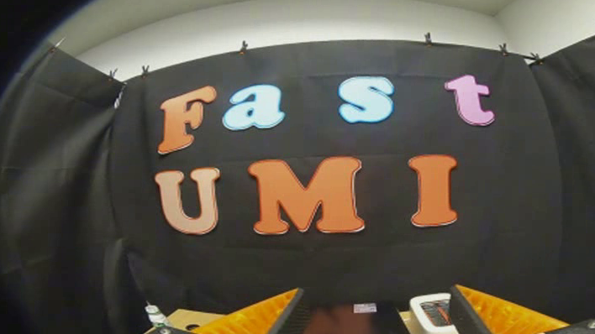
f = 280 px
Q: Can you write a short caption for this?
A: Colourful cut-out letters spell "Fast UMI" on a black curtain behind a gripper.
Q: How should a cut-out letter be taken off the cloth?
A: Peel it gently from an edge.
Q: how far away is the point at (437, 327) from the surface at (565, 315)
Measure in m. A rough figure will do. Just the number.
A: 0.77
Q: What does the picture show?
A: A wide-angle view of a black cloth backdrop with colourful letters on it, with orange gripper fingers and a few partly visible objects along the bottom edge.
